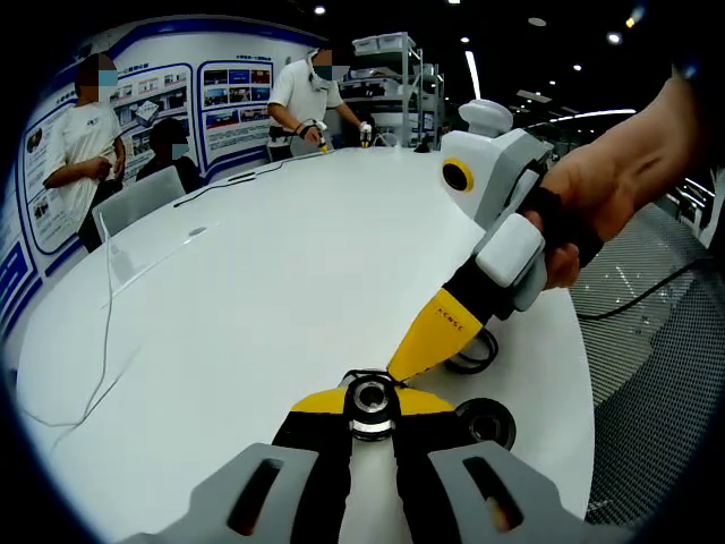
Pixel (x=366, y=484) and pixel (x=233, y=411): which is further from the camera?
Pixel (x=233, y=411).

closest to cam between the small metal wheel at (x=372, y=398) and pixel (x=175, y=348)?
The small metal wheel at (x=372, y=398).

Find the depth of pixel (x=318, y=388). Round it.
15 centimeters.

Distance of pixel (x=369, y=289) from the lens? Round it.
23 centimeters.

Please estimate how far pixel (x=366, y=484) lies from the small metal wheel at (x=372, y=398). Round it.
5 centimeters.

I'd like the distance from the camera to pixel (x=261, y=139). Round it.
217 centimeters.

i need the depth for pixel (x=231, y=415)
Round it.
12 centimeters.

